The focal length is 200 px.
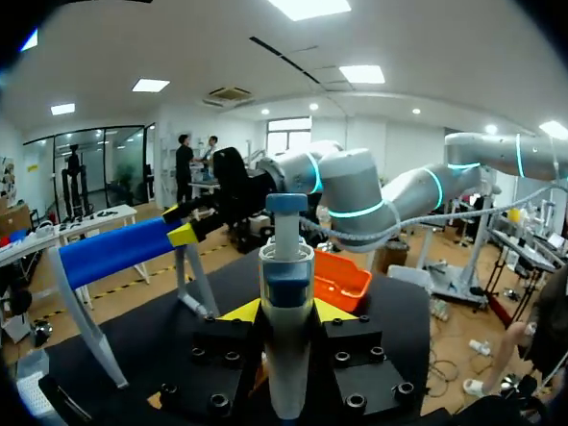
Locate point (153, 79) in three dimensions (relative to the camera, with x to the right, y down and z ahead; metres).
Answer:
(-2.115, -2.212, 2.270)

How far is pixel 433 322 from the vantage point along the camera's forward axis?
3.980 ft

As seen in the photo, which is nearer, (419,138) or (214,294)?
(214,294)

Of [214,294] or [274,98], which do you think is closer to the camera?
[214,294]

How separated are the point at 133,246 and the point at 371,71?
3246mm

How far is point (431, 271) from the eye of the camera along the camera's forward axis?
1801mm

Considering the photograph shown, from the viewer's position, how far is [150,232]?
314mm

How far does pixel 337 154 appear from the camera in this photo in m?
0.304

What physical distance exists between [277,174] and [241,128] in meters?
6.104

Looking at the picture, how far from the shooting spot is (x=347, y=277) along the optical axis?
59.7 centimetres

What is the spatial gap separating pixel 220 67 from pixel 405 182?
3191 millimetres

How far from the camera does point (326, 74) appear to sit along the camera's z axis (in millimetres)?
2687

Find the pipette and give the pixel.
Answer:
[285, 302]

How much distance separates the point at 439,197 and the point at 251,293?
1.802 ft

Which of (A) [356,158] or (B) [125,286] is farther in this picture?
(B) [125,286]

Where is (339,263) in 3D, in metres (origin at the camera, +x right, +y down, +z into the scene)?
(0.175, 0.159, 0.610)

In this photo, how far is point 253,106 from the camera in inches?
170.82

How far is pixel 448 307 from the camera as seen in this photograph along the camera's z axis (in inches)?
53.22
